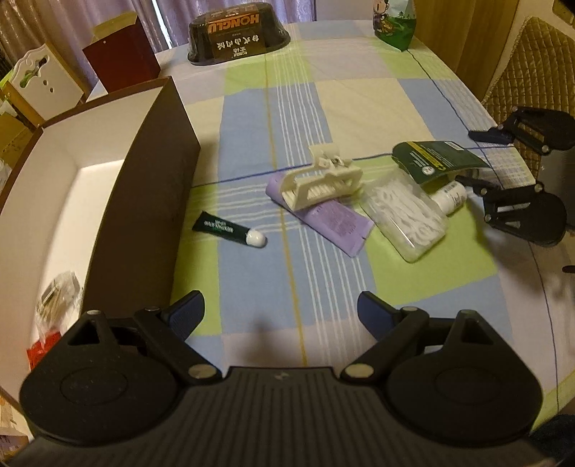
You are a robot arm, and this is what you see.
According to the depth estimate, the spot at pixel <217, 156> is 13 inches from the camera.
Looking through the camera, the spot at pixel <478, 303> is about 8 inches away.
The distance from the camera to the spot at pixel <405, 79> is 15 inches.
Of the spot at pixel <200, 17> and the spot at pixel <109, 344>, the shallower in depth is the spot at pixel <109, 344>.
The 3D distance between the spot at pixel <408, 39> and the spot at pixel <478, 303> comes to 20 inches.
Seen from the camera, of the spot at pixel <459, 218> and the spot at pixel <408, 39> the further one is the spot at pixel <408, 39>.
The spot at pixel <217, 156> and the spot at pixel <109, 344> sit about 11 inches from each other.
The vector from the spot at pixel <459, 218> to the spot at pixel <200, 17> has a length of 22 inches.
